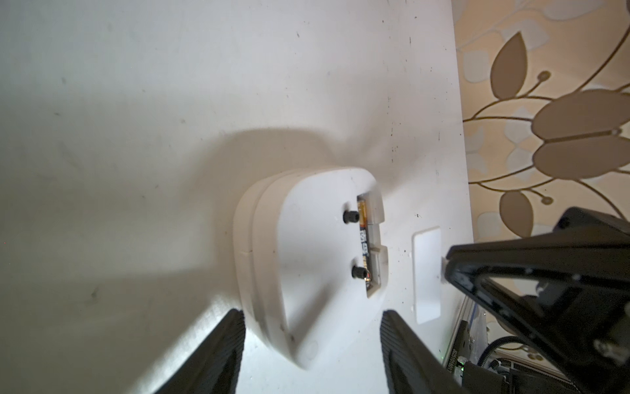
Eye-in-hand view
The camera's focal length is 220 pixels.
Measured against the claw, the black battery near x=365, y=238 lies right.
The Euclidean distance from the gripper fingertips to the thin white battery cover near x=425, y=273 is 26 centimeters.
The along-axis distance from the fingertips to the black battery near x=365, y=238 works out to 6 centimeters.
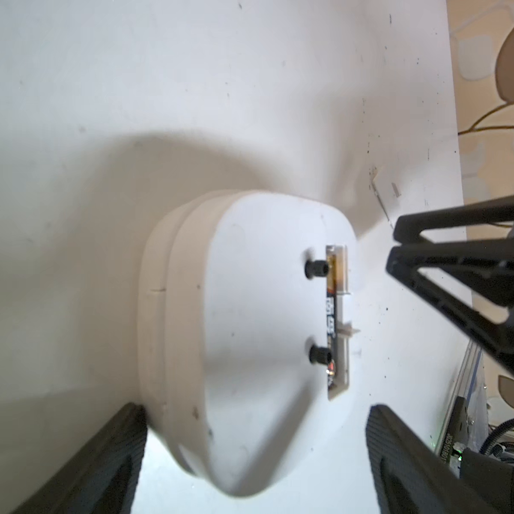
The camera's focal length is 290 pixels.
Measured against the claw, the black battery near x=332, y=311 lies right.
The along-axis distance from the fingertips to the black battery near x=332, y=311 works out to 5 centimeters.
